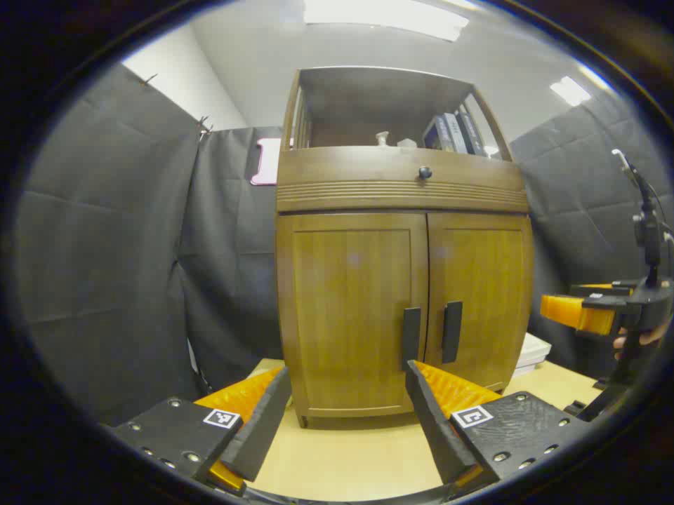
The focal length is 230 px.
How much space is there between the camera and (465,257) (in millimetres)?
405

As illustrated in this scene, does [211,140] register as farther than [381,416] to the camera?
Yes

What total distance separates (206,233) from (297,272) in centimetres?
81.8

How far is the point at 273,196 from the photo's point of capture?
3.515ft

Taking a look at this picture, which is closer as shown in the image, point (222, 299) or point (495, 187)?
point (495, 187)

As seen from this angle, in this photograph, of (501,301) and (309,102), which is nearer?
(501,301)

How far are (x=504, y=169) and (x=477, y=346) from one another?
48.6cm

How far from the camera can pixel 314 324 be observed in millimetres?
407

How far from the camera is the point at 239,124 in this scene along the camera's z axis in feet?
6.728

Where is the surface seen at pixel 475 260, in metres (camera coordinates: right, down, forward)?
(0.288, 0.018, 0.404)

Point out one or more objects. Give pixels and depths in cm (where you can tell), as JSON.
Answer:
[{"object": "light tabletop", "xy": [354, 456]}, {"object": "round knob", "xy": [424, 172], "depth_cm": 41.2}, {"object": "brown wooden shoe cabinet", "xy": [403, 190], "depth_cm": 42.0}, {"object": "dark vertical handle", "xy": [411, 339], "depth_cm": 38.4}]

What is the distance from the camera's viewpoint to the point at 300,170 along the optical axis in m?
0.437

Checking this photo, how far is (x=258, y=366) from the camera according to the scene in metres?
0.939

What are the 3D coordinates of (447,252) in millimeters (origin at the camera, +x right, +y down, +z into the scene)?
(219, 0, 408)

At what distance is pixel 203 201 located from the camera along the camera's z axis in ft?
3.271

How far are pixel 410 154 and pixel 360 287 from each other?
33.8 centimetres

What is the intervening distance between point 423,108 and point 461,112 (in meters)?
0.225

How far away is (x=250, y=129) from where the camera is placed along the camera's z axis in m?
1.128
